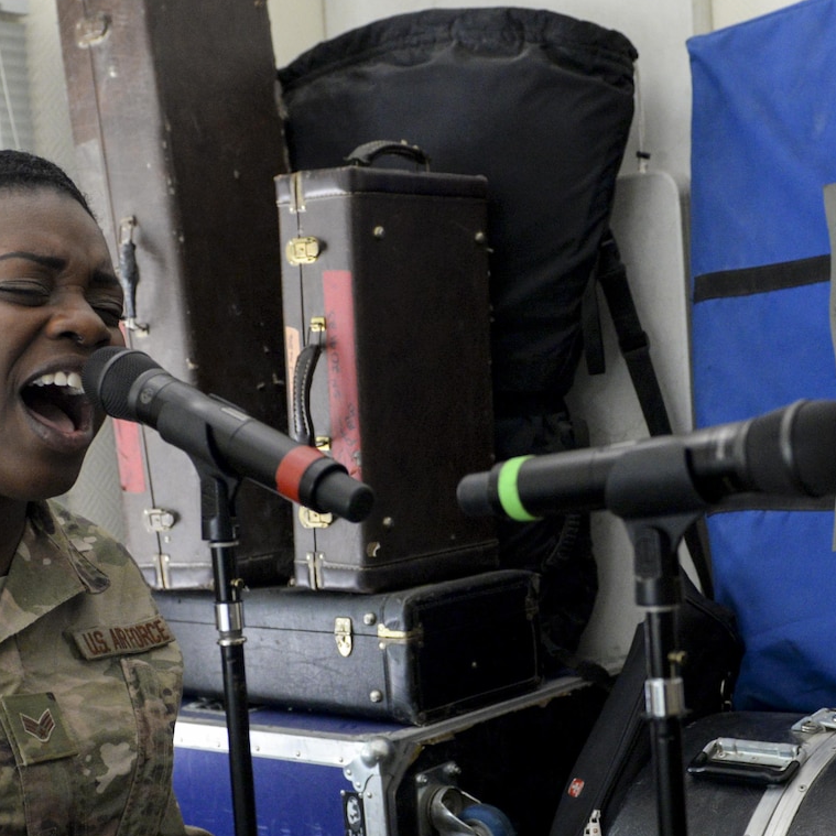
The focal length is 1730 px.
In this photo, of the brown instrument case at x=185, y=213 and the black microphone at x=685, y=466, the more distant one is the brown instrument case.
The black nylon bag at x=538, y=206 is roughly 35 cm across.
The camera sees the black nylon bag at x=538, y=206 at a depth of 189 cm.
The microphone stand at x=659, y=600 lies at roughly 89 cm from the camera.
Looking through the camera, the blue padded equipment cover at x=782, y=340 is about 178 cm away.
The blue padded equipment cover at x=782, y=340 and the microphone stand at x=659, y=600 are 94 cm apart.
